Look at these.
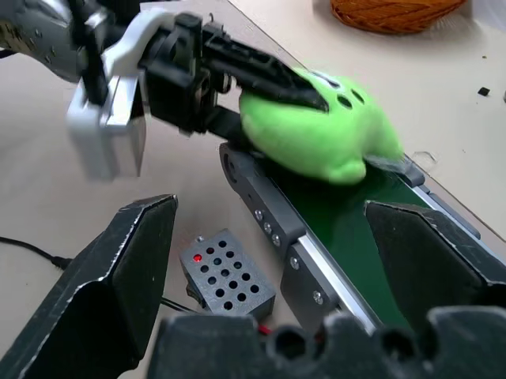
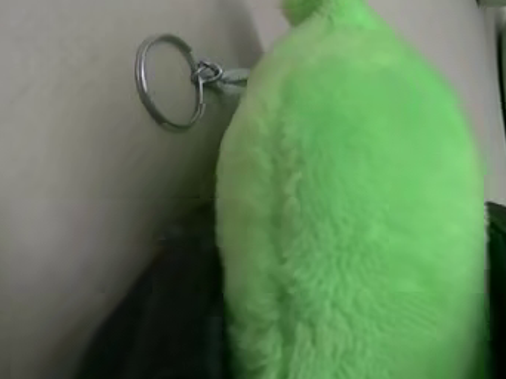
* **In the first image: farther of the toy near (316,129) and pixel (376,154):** Pixel (376,154).
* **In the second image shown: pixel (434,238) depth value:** 0.07 metres.
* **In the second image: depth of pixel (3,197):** 0.07 metres.
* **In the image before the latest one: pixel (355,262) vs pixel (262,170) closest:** Pixel (355,262).
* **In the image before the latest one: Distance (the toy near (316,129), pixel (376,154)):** 0.06 metres.
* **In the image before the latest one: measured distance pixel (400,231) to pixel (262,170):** 0.13 metres.
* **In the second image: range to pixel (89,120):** 0.08 metres.
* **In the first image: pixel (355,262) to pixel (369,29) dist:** 0.47 metres.
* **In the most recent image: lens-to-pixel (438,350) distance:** 0.07 metres.
